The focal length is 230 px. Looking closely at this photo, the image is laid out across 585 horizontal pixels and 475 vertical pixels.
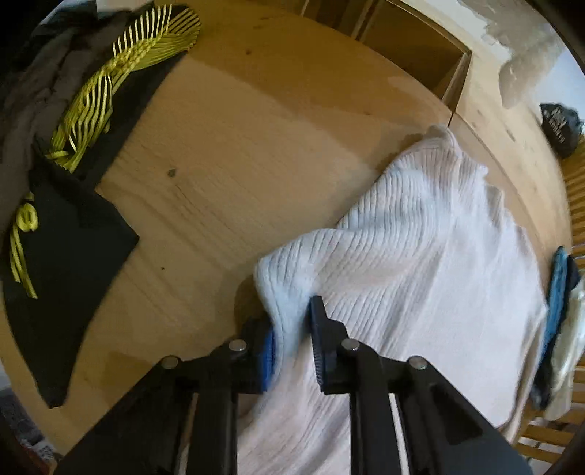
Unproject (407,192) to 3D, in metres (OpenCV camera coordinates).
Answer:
(0.079, -0.036, 0.139)

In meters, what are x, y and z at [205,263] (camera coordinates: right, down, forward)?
(-0.051, 0.012, 0.125)

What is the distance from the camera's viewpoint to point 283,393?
0.360ft

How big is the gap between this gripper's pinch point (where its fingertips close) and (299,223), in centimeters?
4.9

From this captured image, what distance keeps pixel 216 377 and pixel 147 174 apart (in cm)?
13.7

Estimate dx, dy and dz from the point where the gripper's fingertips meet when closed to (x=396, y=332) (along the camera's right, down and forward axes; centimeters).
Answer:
(6.7, 2.2, 0.1)

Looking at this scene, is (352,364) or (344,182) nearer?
(352,364)

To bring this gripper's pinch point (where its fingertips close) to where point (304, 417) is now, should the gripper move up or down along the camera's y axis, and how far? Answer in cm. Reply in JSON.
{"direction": "down", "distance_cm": 7.3}

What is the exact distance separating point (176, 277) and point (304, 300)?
7.7cm

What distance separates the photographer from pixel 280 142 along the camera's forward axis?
14.5 centimetres

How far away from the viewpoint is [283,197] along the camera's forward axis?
0.453ft

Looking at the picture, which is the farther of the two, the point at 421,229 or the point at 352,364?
the point at 421,229

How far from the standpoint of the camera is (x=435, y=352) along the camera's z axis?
5.25 inches

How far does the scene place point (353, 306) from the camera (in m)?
0.129

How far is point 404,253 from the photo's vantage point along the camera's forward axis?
0.129m

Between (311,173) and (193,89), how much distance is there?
0.129m

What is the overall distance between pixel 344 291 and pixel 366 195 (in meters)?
0.063

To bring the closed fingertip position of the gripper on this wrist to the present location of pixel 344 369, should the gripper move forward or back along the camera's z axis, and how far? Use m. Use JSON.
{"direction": "back", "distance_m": 0.058}

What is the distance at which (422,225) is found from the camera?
13.5 cm

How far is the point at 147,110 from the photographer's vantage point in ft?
0.448

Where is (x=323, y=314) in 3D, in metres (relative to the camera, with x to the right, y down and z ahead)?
(0.015, 0.034, 0.104)

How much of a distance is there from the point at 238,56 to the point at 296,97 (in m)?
0.087

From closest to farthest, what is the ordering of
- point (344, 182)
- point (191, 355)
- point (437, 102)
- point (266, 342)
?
point (266, 342) → point (191, 355) → point (344, 182) → point (437, 102)

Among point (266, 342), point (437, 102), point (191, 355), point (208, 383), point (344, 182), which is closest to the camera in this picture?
point (208, 383)

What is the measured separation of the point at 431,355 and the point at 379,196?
0.415 feet

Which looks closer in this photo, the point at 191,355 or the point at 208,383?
the point at 208,383

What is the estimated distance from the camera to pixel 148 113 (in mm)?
136
